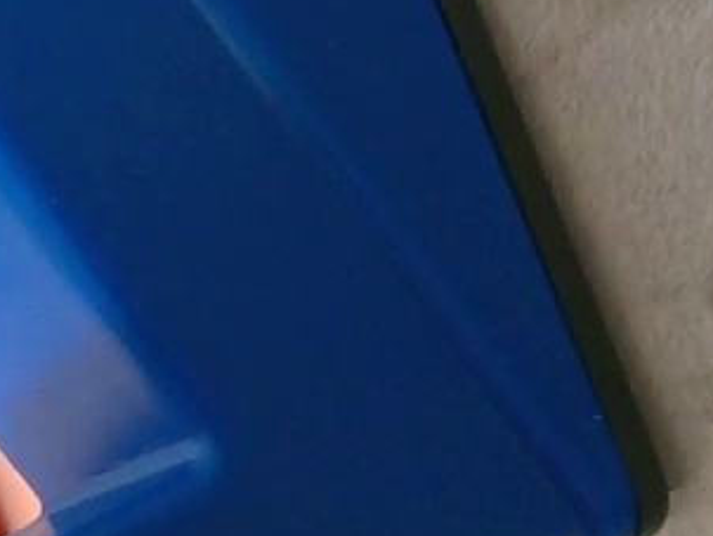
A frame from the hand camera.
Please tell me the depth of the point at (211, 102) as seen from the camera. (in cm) Roughly 7.8 cm.
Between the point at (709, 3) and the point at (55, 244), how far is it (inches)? Close to 2.2 in.
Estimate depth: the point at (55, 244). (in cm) Its depth is about 7.0 cm.
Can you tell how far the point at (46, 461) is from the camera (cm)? Roughly 9.5 cm from the viewpoint.
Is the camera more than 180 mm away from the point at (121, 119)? No.
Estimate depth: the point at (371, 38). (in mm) Close to 87 mm.
